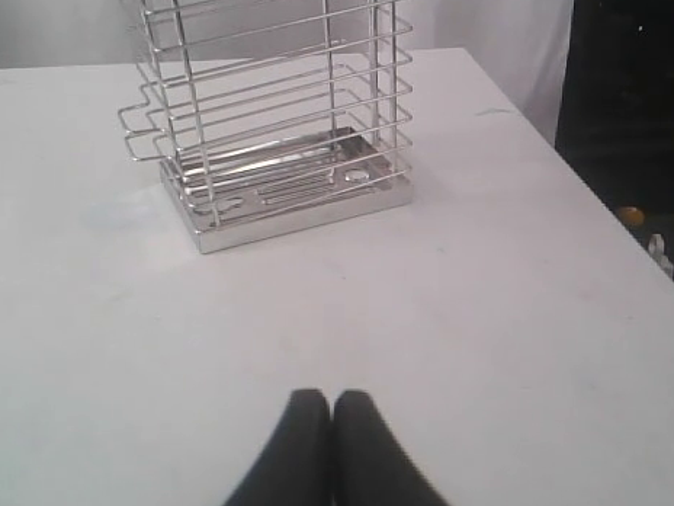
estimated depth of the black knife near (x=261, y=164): black knife not found
the holder near (x=272, y=93) depth: 0.629 meters
